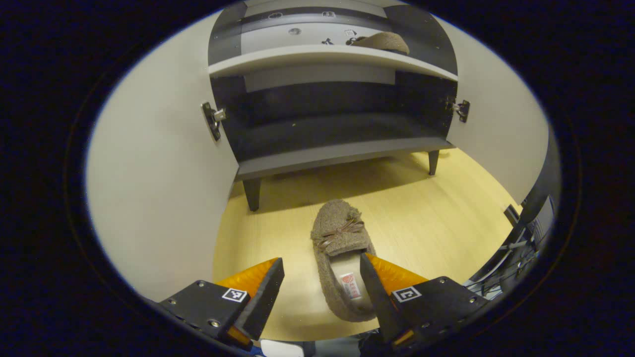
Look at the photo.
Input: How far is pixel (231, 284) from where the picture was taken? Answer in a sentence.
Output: The estimated depth of pixel (231, 284) from the camera is 0.067 m.
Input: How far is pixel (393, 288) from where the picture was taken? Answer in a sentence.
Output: The estimated depth of pixel (393, 288) from the camera is 0.066 m.
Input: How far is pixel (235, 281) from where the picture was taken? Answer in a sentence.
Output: The estimated depth of pixel (235, 281) from the camera is 0.072 m.
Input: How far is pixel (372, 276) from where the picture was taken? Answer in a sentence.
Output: The estimated depth of pixel (372, 276) from the camera is 0.095 m.
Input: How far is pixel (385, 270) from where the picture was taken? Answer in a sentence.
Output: The estimated depth of pixel (385, 270) from the camera is 0.093 m.
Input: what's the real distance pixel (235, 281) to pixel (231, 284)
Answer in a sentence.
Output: Pixel (235, 281) and pixel (231, 284) are 0.005 m apart.
